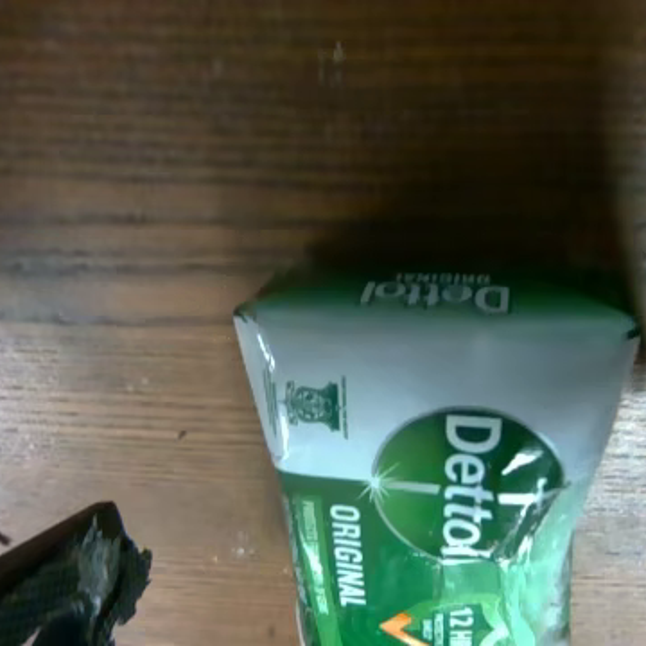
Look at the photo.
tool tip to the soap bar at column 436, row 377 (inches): 1.3
